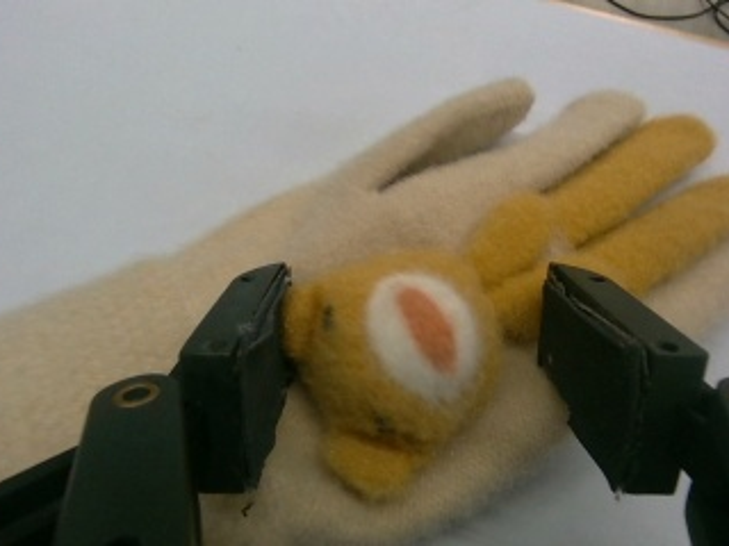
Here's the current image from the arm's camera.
The spot at 192,108 sits deeper in the scene than the spot at 231,506, by 9 centimetres.
A string stretched from the spot at 231,506 to the spot at 231,55 would measure 16 centimetres.
The depth of the spot at 593,180 is 13 centimetres.
The camera sees the spot at 85,87 at a depth of 17 centimetres.
The depth of the spot at 87,83 is 17 centimetres.
The estimated depth of the spot at 231,55 from the camera is 18 centimetres.
